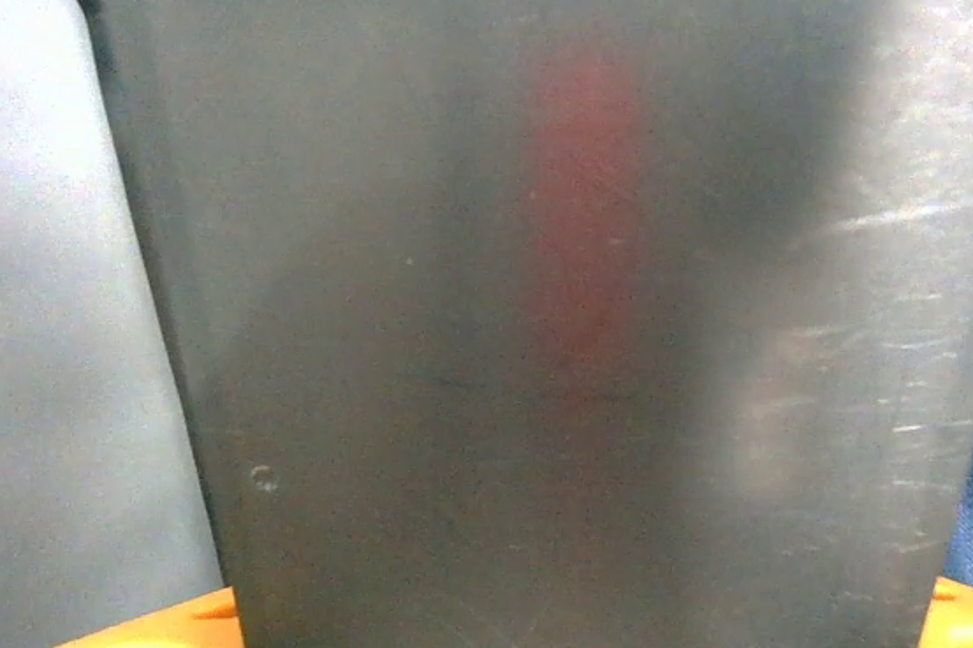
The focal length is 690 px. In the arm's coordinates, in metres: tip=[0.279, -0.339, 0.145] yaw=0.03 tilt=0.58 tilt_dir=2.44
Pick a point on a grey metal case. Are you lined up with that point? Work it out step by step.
Grey metal case: at (563, 372)
Going straight down, the gripper lands at: (561, 598)
Gap right in the image ≈ 0.016 m
Gap up in the image ≈ 0.036 m
Image right, in the arm's axes = (cos(yaw), sin(yaw)) = (cos(0.03), sin(0.03)) = (1.000, 0.030)
Image up, in the arm's axes = (-sin(yaw), cos(yaw)) = (-0.030, 1.000)
Move = gap right · image right + gap up · image up = 0.016 · (1.000, 0.030) + 0.036 · (-0.030, 1.000) = (0.015, 0.036) m
New position = tip + move = (0.279, -0.339) + (0.015, 0.036) = (0.294, -0.303) m
Distance to move = √(0.015² + 0.036²) = 0.039 m
Lined up (within 0.02 m)? 0.039 ≥ 0.02, so no
